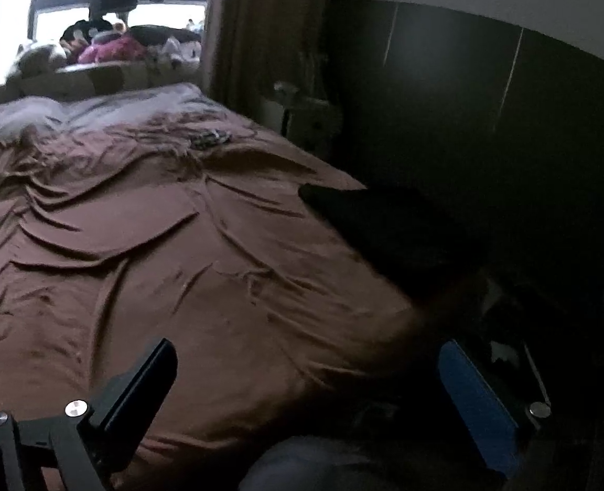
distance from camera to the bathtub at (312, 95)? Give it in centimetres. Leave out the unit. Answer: No bathtub in view
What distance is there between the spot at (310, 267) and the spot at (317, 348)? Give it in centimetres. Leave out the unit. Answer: 15.9
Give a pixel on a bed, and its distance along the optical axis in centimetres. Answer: (120, 260), 43.1cm
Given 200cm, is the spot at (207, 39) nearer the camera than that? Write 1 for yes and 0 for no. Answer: 1
